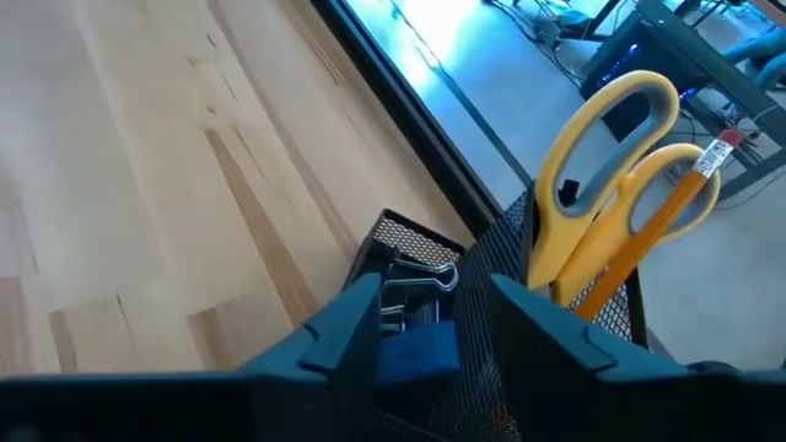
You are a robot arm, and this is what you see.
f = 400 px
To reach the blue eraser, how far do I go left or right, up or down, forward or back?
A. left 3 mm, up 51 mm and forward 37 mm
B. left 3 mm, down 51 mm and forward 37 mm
B
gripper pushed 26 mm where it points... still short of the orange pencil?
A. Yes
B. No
A
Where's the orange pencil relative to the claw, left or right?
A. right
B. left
A
